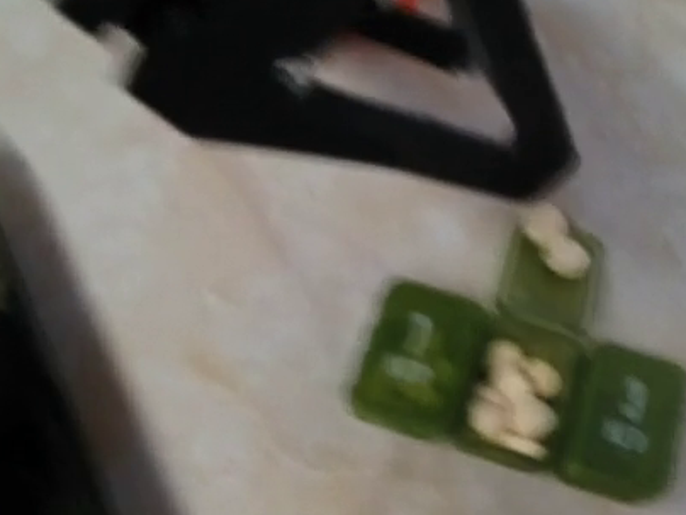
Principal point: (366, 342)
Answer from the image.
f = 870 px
Tell me the x, y and z of the lid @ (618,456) as seen from the camera, in inches, with x right, y down, z forward.
(2.6, 1.2, 8.6)
